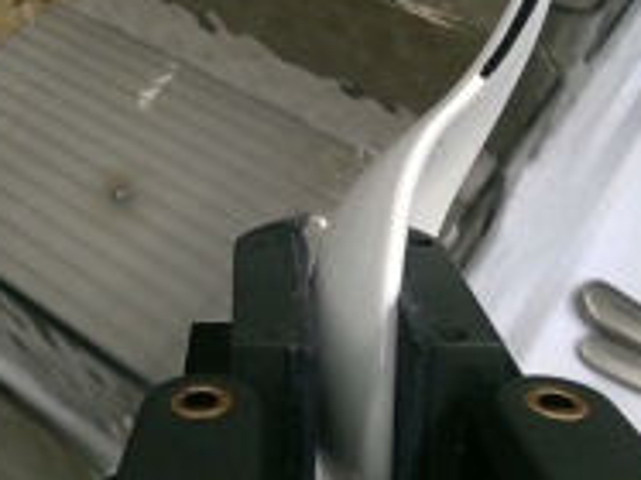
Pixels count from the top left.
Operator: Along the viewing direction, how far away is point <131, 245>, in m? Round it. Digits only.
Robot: 0.27
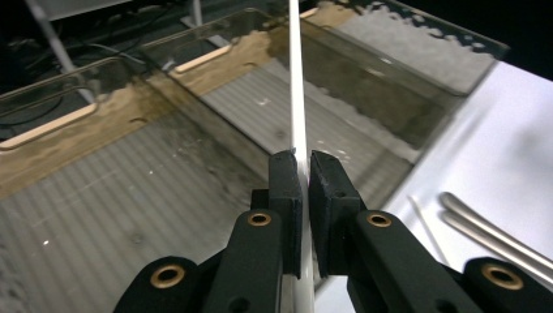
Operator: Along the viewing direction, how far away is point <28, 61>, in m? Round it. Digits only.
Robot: 1.35
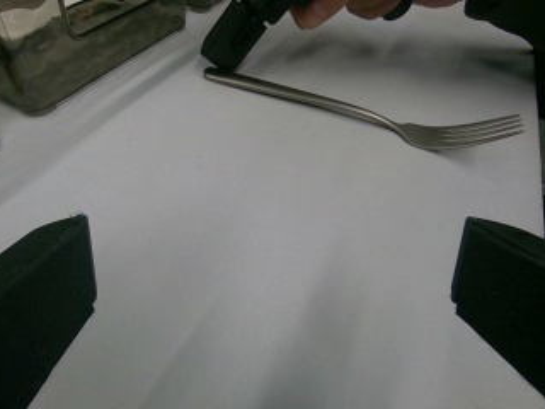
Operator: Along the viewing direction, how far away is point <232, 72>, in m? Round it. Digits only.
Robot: 0.25
